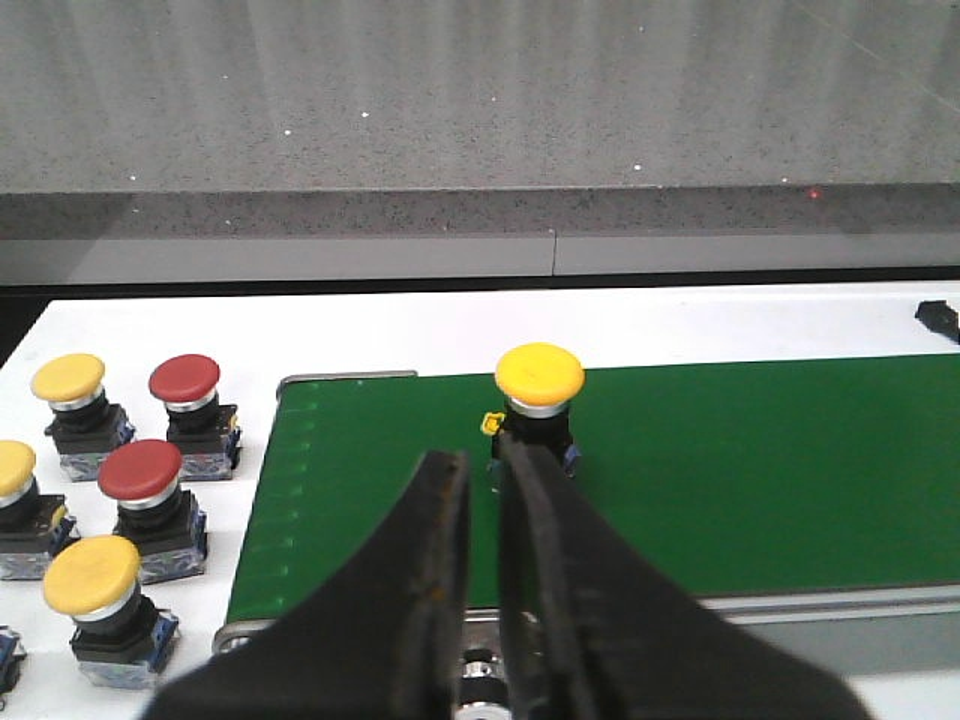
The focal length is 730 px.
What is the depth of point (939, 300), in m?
0.60
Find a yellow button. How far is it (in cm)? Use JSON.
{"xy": [537, 374], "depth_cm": 32.7}
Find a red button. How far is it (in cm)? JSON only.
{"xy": [185, 378], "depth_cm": 41.2}
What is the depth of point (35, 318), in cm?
60.1
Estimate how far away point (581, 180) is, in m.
0.56
